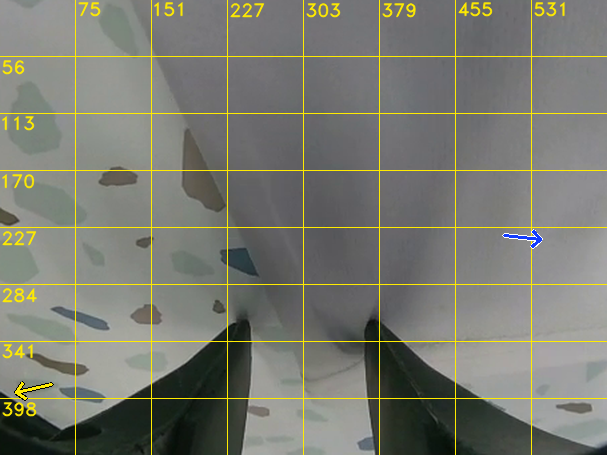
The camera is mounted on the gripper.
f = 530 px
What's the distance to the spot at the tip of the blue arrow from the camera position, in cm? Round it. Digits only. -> 12
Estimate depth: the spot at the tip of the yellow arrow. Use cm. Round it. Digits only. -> 19
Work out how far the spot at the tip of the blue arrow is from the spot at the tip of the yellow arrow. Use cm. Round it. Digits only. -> 19
